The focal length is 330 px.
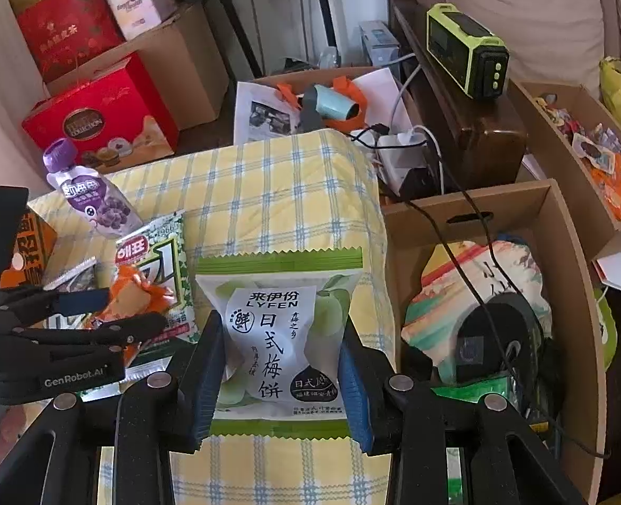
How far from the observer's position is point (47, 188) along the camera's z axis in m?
0.518

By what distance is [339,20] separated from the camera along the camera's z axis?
2.629 ft

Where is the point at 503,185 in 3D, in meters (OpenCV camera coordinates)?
(0.232, -0.076, 0.331)

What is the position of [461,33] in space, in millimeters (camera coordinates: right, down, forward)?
(199, -269, 306)

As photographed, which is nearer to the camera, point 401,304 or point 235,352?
point 235,352

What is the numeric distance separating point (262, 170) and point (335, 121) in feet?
1.124

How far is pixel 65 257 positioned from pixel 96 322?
14.2 cm

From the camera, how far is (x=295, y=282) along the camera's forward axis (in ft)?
0.357

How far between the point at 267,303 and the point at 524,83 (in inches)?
26.68

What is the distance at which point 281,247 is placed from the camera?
9.81 inches

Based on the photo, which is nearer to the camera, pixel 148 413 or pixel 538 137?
pixel 148 413

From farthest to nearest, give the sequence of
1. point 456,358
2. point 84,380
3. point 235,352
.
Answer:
point 456,358 > point 84,380 > point 235,352

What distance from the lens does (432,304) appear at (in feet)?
1.279

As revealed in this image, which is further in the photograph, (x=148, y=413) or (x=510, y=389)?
(x=510, y=389)

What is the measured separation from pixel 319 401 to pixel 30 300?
20.6 cm

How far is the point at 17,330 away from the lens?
0.381 feet

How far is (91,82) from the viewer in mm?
452

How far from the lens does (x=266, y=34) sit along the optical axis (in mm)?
804

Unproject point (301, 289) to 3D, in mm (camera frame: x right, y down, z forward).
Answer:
(-3, 12, 107)

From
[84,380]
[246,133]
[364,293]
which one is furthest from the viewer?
[246,133]

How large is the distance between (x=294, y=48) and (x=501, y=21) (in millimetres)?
623

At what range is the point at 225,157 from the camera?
320 mm

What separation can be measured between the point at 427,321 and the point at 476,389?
11.0 centimetres
